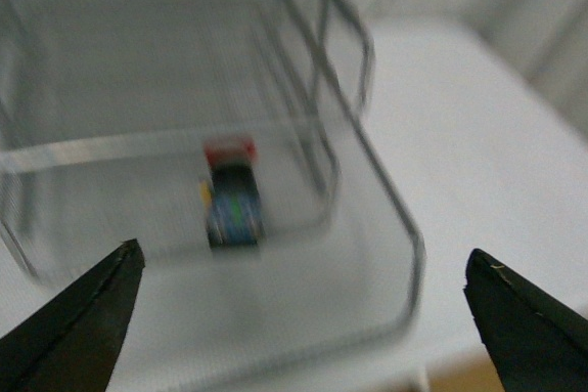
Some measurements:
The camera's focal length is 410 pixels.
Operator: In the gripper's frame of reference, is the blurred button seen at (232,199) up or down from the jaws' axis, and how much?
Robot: Down: 9.1 cm.
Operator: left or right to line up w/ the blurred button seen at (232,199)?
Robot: Left.
